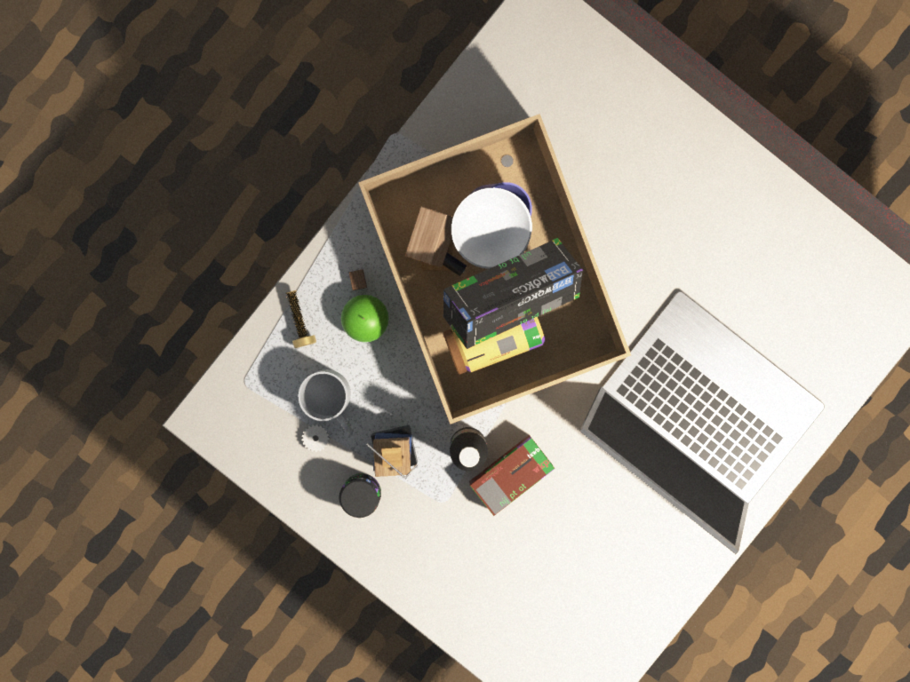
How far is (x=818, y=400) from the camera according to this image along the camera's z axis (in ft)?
9.887

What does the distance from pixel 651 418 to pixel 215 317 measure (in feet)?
3.376

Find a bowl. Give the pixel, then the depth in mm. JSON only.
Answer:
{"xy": [491, 227], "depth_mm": 2897}

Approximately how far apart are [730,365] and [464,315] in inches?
20.00

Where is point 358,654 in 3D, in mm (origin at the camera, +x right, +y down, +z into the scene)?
(-192, 624, 3657)

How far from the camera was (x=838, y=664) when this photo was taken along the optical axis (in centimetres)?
365.8

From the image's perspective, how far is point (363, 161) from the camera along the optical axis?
3.636 m

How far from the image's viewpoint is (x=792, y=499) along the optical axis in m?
3.650

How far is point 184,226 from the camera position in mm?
3638

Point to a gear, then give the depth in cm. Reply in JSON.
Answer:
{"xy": [312, 441], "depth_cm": 301.0}

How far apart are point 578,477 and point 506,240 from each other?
0.421 metres

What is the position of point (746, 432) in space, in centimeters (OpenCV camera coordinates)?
(47.8, 14.9, 301.3)

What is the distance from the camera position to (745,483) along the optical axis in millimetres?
3015

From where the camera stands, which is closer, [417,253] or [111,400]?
[417,253]

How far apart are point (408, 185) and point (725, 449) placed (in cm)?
67.7

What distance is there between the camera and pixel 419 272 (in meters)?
3.015

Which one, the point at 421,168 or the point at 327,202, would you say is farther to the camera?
the point at 327,202

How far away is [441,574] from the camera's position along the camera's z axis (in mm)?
3031
